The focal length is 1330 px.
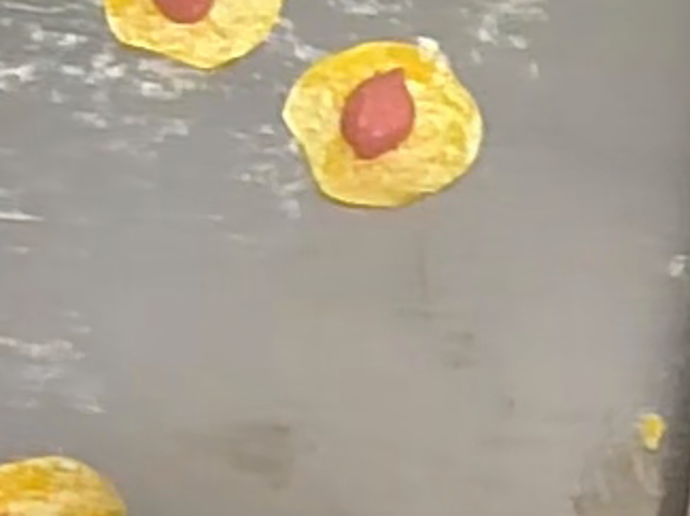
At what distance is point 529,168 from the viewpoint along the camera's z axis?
1.964 feet

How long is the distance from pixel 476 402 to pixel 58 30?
0.863ft

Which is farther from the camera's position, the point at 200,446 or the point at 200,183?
the point at 200,183

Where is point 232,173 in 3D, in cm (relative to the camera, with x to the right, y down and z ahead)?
(-5.0, -3.8, 59.2)

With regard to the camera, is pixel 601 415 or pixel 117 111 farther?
pixel 117 111

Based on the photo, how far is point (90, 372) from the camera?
1.808ft

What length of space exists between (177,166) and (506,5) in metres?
0.18

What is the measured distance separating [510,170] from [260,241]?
0.12m

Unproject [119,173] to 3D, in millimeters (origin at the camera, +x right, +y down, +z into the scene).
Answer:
(-101, -38, 589)

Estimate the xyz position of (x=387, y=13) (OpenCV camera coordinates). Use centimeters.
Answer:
(2.0, -11.6, 63.2)

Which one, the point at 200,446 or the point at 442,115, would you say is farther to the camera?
the point at 442,115

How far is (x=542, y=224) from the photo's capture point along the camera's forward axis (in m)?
0.59

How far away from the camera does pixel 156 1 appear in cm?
62.9

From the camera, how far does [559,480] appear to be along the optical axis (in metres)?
0.53

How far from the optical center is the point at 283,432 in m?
0.53

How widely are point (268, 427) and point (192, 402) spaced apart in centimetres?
3.3

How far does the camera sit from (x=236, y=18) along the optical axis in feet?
2.07

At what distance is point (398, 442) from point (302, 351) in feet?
0.18

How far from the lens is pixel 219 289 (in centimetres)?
56.4

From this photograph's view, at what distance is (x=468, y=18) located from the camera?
633 mm

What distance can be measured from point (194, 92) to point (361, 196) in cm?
9.5
